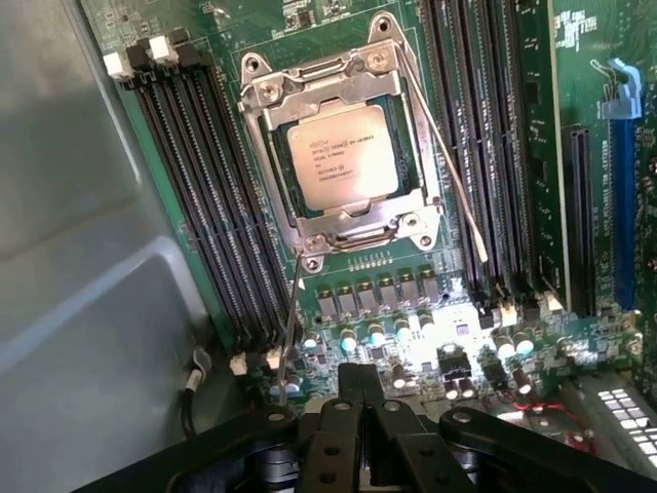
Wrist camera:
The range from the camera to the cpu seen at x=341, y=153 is 17.4 centimeters.
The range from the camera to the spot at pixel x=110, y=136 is 17.4 centimeters.
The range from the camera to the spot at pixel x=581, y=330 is 20.6 centimeters.
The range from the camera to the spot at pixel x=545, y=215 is 16.8 centimeters.
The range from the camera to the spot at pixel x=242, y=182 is 18.7 centimeters.
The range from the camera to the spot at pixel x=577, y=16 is 15.6 centimeters.
